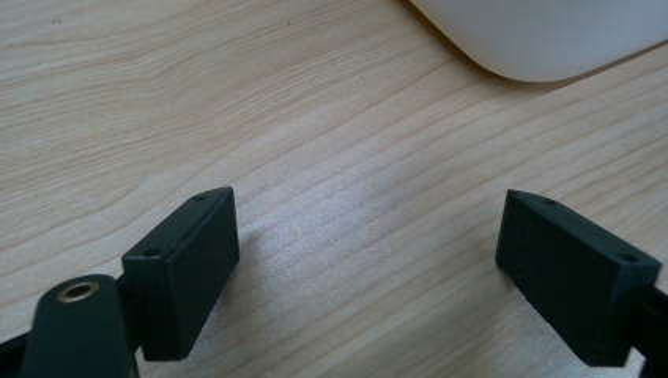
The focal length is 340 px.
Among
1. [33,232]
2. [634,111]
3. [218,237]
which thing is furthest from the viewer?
[634,111]

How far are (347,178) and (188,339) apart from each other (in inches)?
2.70

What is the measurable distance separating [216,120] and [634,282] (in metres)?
0.12

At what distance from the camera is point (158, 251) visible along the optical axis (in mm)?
65

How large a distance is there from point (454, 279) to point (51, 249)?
0.12m

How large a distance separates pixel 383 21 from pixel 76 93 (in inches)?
5.18

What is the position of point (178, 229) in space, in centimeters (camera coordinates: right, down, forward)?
(-3.3, 0.8, 7.2)

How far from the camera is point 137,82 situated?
0.450 feet

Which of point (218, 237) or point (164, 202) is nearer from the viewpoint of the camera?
point (218, 237)

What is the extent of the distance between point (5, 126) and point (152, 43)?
6.3 cm

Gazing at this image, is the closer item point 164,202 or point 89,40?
point 164,202

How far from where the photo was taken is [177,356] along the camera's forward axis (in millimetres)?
67

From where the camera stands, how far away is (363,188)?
11.6 centimetres

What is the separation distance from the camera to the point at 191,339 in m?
0.07

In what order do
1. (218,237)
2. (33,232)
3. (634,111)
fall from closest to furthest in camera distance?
(218,237), (33,232), (634,111)

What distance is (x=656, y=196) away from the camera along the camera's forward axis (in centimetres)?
11.4

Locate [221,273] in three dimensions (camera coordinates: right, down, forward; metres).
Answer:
(-0.028, 0.021, 0.084)

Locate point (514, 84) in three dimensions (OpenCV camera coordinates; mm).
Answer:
(73, -42, 137)

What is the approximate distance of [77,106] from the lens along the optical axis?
0.13 m

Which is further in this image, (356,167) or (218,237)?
(356,167)

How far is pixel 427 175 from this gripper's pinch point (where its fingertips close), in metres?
0.03

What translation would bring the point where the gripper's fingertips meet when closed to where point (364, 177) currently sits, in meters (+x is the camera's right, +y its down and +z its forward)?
(0.001, -0.012, 0.005)

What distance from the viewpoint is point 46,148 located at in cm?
12.2

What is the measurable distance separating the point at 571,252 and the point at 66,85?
17.6 centimetres

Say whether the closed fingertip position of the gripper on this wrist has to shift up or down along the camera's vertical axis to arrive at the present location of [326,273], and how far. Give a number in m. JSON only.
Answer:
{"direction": "down", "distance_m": 0.018}

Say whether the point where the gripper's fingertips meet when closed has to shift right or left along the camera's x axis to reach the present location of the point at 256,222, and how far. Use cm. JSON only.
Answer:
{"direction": "left", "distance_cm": 3.5}

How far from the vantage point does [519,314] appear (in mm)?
98
